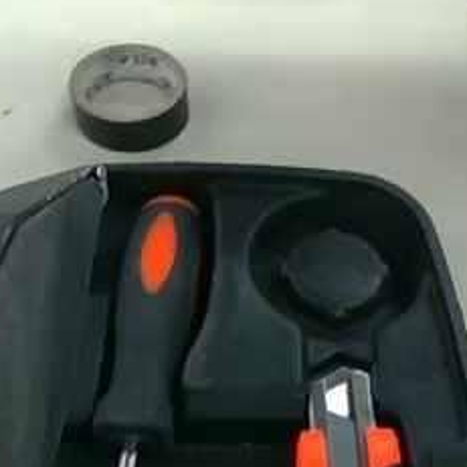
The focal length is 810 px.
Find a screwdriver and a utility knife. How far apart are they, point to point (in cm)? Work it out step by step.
Screwdriver: at (144, 322), depth ≈ 23.9 cm
Utility knife: at (342, 465), depth ≈ 21.1 cm
Difference in the image plane ≈ 6.6 cm
Depth difference = 23.9 − 21.1 = 2.8 cm
Distance = √(difference in the image plane² + depth difference²) = √(6.6² + 2.8²) = 7.2 cm
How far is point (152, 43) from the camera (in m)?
0.38
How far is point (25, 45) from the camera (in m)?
0.38
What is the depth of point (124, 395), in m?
0.22
